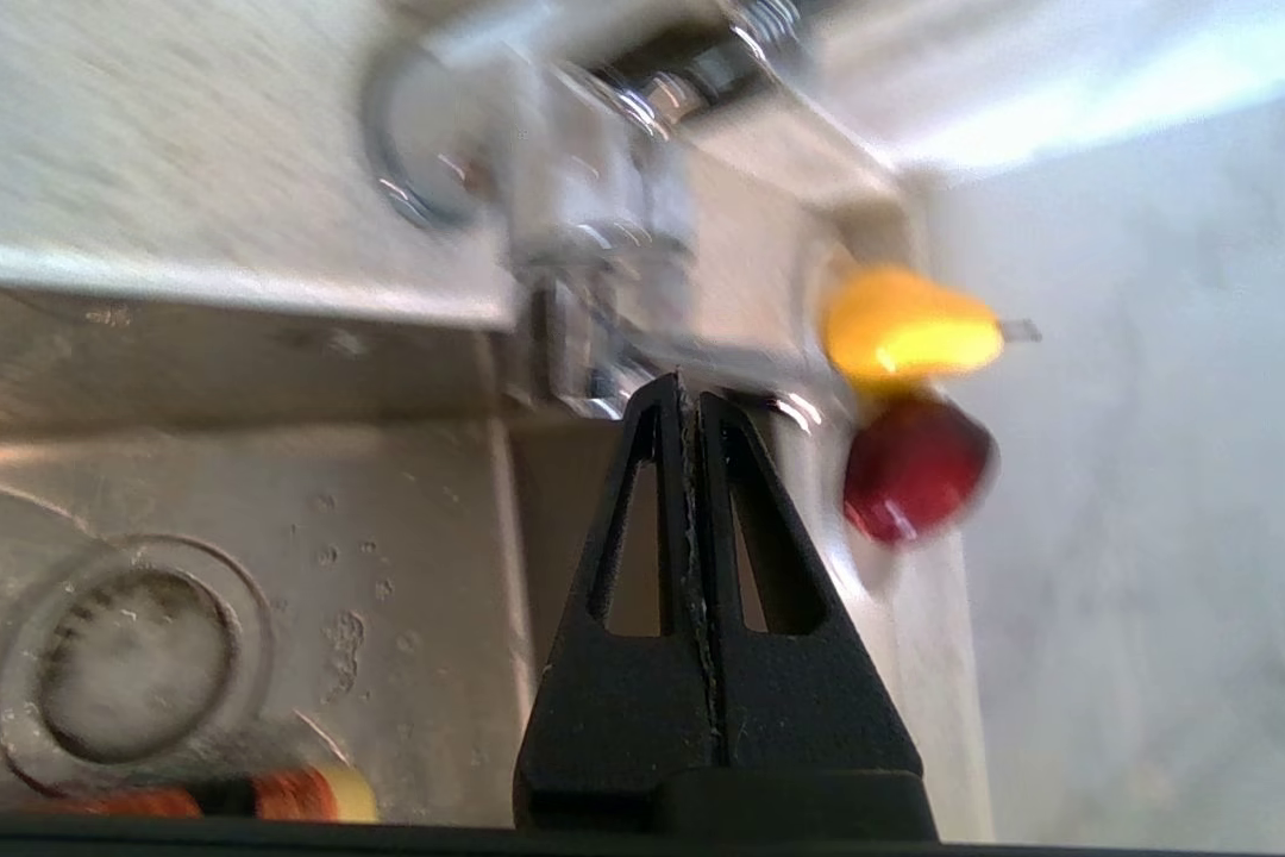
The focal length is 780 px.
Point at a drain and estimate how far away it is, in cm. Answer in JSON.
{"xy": [136, 656], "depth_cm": 36.4}
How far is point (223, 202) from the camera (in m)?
0.182
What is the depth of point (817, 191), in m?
0.459
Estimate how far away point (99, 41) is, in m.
0.162
